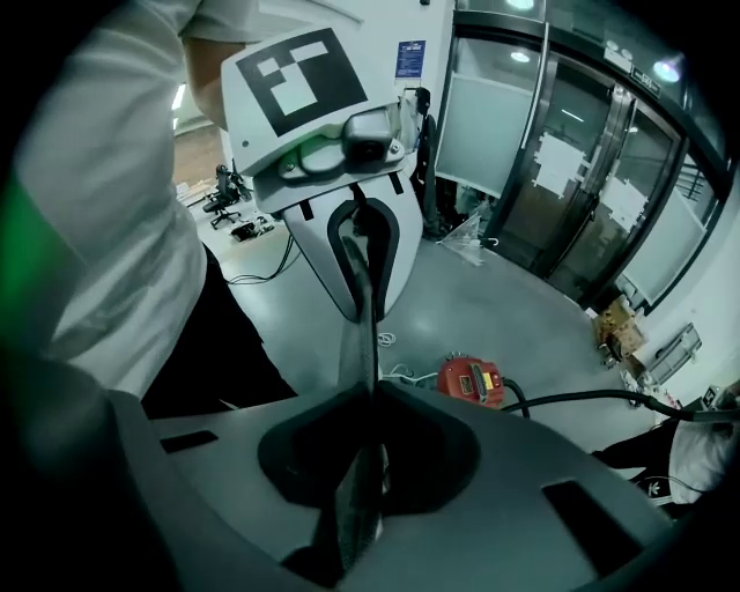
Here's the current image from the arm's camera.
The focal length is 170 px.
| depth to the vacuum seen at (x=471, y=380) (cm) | 52 |
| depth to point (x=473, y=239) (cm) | 177 |
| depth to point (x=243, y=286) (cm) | 141 |
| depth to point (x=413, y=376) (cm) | 96 |
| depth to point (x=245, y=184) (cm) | 334 |
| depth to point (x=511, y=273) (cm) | 170 |
